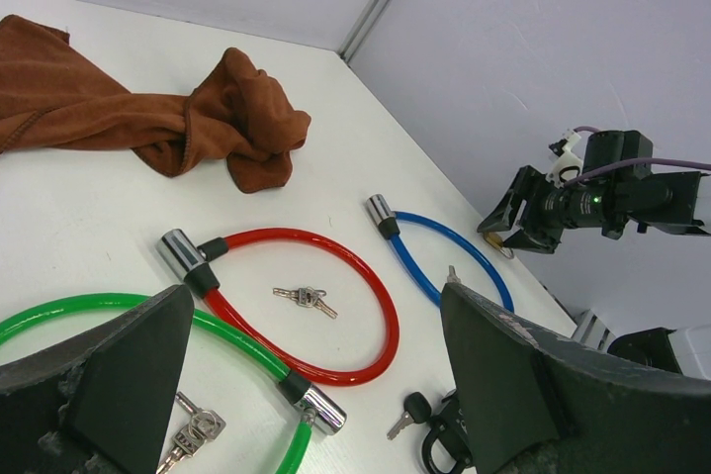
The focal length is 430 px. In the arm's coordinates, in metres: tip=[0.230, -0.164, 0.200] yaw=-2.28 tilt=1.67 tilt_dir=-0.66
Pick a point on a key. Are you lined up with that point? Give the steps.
Key: at (415, 405)
Spot straight below the gripper: (168, 461)
Gap right in the image: about 0.210 m
Gap up in the image: about 0.080 m
Image right, in the arm's axes = (cos(yaw), sin(yaw)) = (cos(-2.28), sin(-2.28)) = (-0.651, -0.759)
Image up, in the arm's axes = (-sin(yaw), cos(yaw)) = (0.759, -0.651)
Move = gap right * image right + gap up * image up = 0.210 * (-0.651, -0.759) + 0.080 * (0.759, -0.651) = (-0.076, -0.211) m
Goal = tip + move = (0.230, -0.164) + (-0.076, -0.211) = (0.154, -0.375) m
Length of the move = sqrt((-0.076)^2 + (-0.211)^2) = 0.224 m
Lined up (within 0.02 m)? 0.224 >= 0.02, so no
